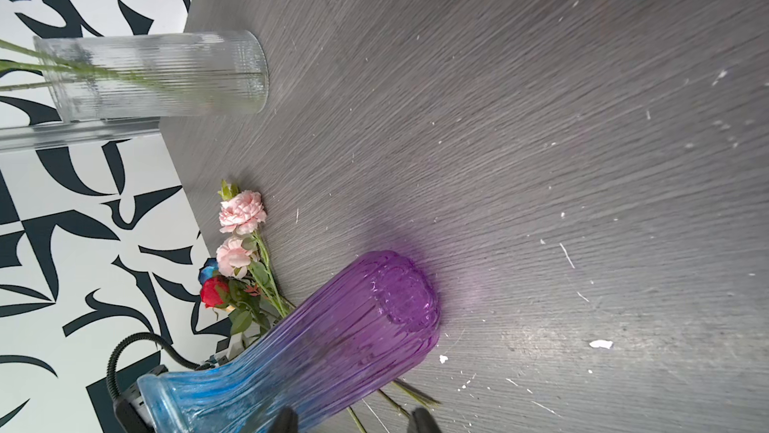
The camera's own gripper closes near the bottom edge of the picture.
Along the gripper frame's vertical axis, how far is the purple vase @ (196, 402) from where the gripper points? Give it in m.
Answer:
down: 0.087 m
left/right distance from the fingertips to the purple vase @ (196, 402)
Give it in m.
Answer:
left: 0.094 m
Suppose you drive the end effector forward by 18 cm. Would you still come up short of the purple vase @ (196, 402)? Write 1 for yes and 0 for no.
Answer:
0
